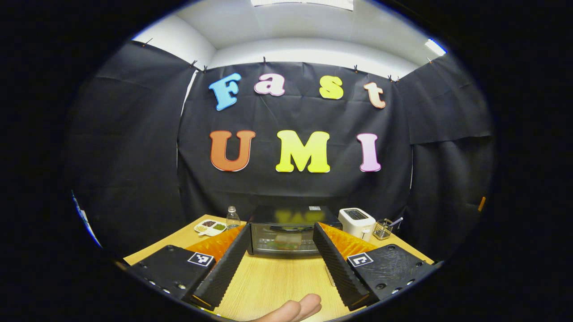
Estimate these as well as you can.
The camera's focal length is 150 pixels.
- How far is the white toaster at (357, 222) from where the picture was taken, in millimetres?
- Maybe 460 millimetres.
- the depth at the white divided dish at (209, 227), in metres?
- The camera is 0.58 metres from the white divided dish at (209, 227).
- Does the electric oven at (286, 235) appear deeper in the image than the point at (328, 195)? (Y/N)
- N
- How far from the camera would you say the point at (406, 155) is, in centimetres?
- I'd say 75 centimetres.
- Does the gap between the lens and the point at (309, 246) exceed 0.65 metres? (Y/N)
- N
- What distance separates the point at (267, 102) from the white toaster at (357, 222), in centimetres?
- My estimate is 93 centimetres.
